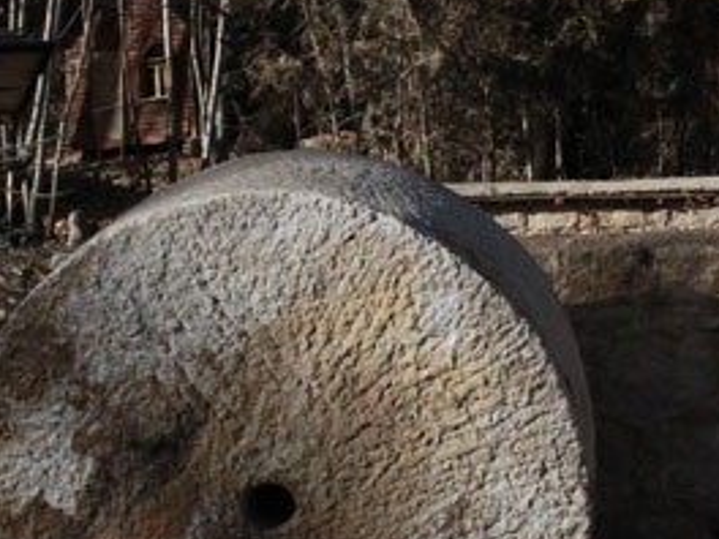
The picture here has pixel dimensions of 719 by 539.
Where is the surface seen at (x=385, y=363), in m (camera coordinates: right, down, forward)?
(0.05, 0.18, 2.78)

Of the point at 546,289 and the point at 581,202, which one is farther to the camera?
the point at 581,202

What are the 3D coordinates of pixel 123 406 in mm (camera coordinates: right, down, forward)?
(-450, 263, 2829)

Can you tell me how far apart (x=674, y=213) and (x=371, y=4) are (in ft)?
8.82

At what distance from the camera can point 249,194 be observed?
2.81m

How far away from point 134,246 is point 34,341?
27cm

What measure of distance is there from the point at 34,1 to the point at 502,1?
6.60 meters

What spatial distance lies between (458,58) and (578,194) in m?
2.24

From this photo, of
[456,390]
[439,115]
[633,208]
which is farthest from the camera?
[439,115]

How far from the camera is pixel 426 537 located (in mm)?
2790

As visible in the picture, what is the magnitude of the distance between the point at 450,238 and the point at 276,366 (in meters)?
0.41

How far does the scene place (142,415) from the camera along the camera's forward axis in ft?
9.27

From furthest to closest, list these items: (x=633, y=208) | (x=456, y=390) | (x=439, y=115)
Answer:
(x=439, y=115) > (x=633, y=208) > (x=456, y=390)

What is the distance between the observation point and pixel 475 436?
2.76 m

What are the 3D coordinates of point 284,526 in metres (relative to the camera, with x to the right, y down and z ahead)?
(-0.14, 0.49, 2.82)

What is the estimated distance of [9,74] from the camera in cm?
679

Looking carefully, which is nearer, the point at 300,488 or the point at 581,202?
the point at 300,488

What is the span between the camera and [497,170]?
8.22 meters

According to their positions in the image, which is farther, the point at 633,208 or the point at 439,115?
the point at 439,115

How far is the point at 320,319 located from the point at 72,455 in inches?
21.7

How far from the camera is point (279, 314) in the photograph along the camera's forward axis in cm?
280

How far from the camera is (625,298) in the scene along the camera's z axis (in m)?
4.01

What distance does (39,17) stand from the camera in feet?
42.6
